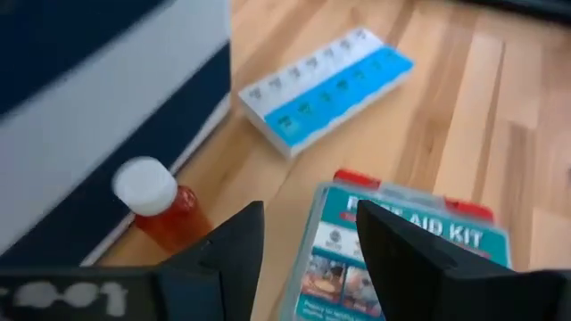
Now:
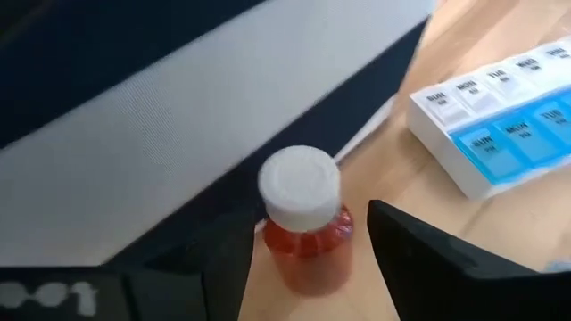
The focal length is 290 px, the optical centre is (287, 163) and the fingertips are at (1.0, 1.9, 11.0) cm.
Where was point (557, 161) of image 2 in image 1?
[326, 126]
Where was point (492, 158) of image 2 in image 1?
[289, 129]
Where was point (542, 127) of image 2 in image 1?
[318, 104]
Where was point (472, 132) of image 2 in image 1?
[277, 114]
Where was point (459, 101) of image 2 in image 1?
[270, 93]
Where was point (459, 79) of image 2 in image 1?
[272, 77]
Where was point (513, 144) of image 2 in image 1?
[302, 118]
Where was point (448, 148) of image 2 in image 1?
[265, 127]
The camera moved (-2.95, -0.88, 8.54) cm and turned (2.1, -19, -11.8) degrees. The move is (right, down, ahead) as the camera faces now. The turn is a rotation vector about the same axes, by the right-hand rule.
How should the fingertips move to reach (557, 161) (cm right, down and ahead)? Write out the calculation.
Same point in image 1: (326, 126)
Lens distortion: small
With the camera's turn undone = (326, 126) rotated by (-2.1, 19, 11.8) degrees = (438, 154)
Shift in x = 438 - 557 = -119 px
Pixels from centre = 438 - 287 = 151 px
Depth = (focal length * move right - pixels from centre * move ahead) / shift = (290 * (-2.95) - 151 * 8.54) / (-119) = (-855.5 - 1289.54) / (-119) = -2145.04 / (-119) = 18.0 cm
Right of the camera ≈ 17.0 cm
Down from the camera ≈ -0.1 cm
From the fingertips = (right, down, depth) - fingertips = (17.0, -0.1, 18.0) - (1.0, 1.9, 11.0) = (16.0, -2.0, 7.0) cm
Is that point where the fingertips would close? no
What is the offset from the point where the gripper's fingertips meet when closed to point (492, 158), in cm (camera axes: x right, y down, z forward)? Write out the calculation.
Same point in image 1: (289, 129)
Lens distortion: small
With the camera's turn undone = (289, 129) rotated by (-2.1, 19, 11.8) degrees = (395, 149)
Shift in x = 395 - 492 = -97 px
Pixels from centre = 395 - 287 = 108 px
Depth = (focal length * move right - pixels from centre * move ahead) / shift = (290 * (-2.95) - 108 * 8.54) / (-97) = (-855.5 - 922.32) / (-97) = -1777.82 / (-97) = 18.3 cm
Right of the camera ≈ 13.1 cm
Down from the camera ≈ -0.3 cm
From the fingertips = (right, down, depth) - fingertips = (13.1, -0.3, 18.3) - (1.0, 1.9, 11.0) = (12.1, -2.2, 7.3) cm
Is that point where the fingertips would close? no
